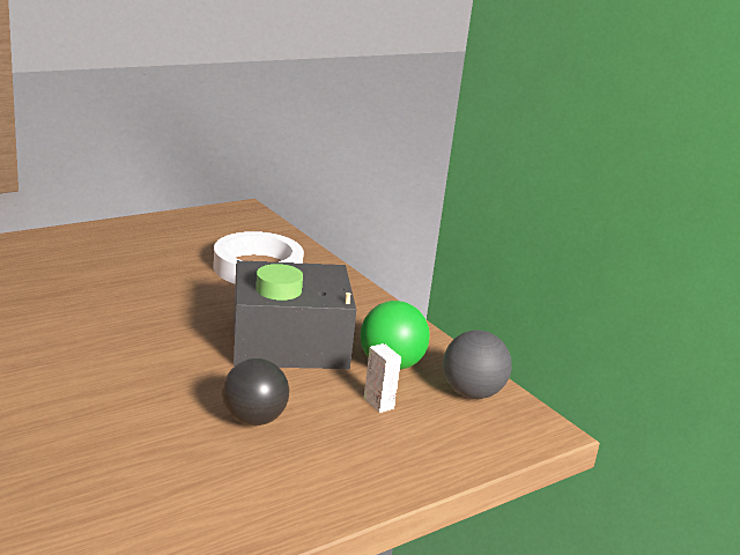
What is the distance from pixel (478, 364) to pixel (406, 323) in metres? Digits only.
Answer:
0.080
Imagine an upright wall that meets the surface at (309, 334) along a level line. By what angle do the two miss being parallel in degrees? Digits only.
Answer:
0
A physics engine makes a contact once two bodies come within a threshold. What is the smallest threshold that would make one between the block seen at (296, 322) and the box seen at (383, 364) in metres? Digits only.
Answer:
0.050
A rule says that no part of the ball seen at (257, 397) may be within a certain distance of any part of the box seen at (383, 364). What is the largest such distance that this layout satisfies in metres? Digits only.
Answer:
0.078
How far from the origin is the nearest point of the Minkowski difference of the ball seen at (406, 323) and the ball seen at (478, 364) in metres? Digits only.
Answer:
0.021
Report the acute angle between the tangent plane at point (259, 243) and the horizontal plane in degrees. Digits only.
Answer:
90
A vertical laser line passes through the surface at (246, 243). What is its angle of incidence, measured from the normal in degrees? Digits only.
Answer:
89
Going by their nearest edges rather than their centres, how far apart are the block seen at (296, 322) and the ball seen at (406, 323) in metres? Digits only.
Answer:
0.008
